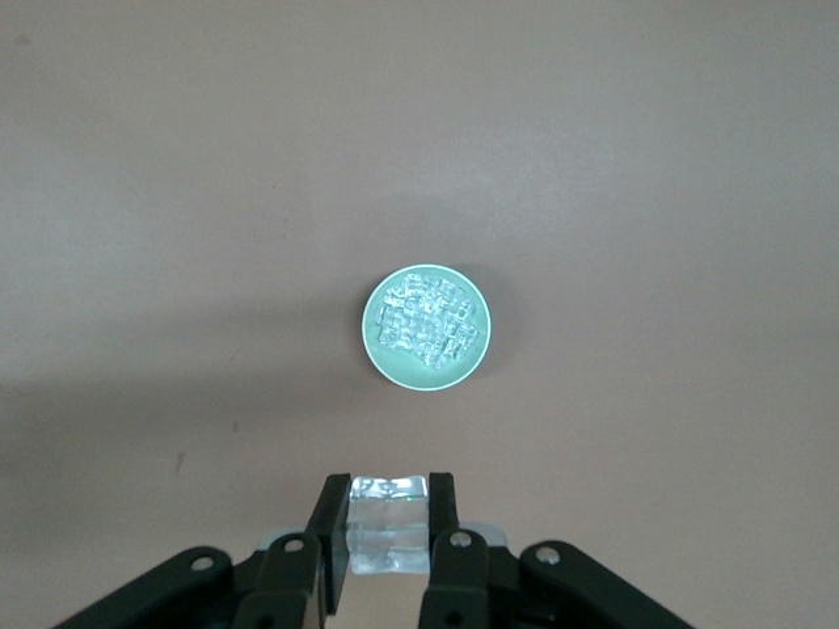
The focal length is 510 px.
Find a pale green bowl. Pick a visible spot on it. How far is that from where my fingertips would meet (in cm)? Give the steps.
Where the fingertips would meet: pixel (389, 501), depth ≈ 16.4 cm
Pale green bowl: pixel (397, 366), depth ≈ 56.0 cm
Forward = object depth - fingertip depth = 56.0 - 16.4 = 39.6 cm
Right of the fingertips ≈ -1.6 cm
Down from the fingertips ≈ -0.5 cm
Straight-line distance = √(forward² + right² + down²) = √(39.6² + (-1.6)² + (-0.5)²) = 39.6 cm
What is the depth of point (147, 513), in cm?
62.2
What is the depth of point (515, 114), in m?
0.550
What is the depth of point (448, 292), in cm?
55.5
